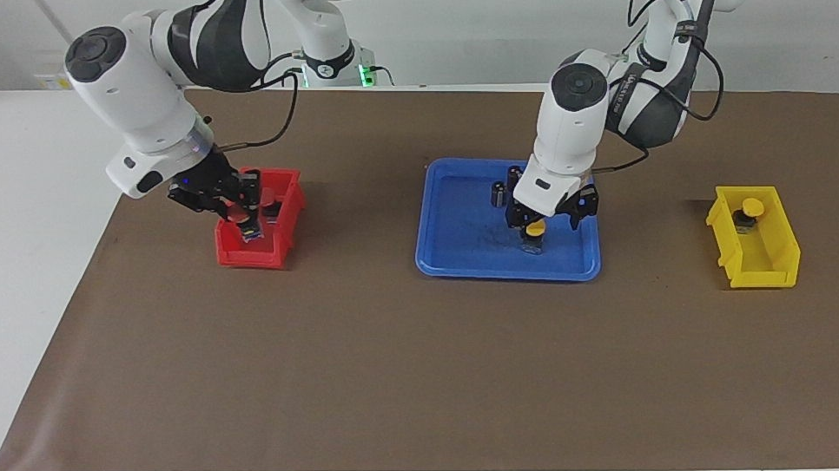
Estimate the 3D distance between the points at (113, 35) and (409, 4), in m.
1.273
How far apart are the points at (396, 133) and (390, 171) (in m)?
0.107
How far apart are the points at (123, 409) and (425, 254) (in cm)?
52.0
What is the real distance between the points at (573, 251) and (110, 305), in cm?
81.9
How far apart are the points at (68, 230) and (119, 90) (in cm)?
60.7
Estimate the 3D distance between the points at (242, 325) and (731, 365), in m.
0.821
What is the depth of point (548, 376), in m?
0.867
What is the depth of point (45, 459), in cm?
77.7
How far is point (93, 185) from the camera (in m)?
1.069
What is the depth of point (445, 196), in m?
1.065
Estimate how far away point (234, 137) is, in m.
1.146
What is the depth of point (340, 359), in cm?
87.6
